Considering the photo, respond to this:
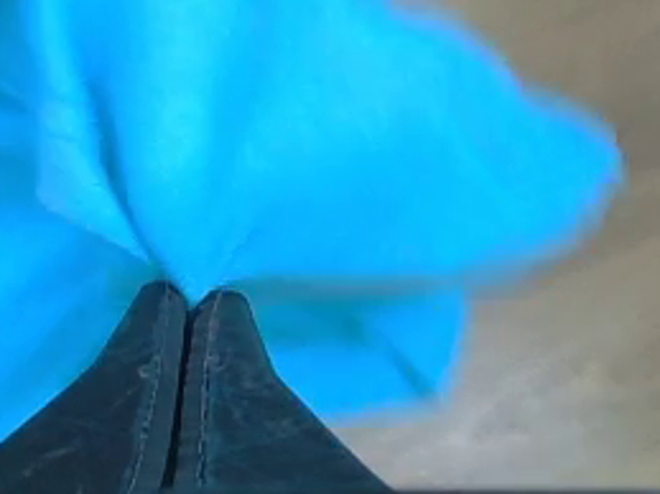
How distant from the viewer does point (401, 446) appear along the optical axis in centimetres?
31.1

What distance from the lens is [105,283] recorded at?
0.862ft

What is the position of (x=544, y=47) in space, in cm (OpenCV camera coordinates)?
(6.9, -6.6, 33.1)

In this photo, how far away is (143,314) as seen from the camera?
0.127 meters

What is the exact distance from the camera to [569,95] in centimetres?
33.3

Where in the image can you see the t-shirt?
[179,108]

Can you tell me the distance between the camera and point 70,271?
26.4 cm

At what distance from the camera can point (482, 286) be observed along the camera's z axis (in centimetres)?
32.1

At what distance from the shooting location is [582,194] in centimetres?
32.5

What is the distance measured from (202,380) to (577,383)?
24.5 centimetres

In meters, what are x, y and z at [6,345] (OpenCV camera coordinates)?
(-0.087, 0.026, 0.262)

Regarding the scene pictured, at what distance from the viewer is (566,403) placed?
0.327m
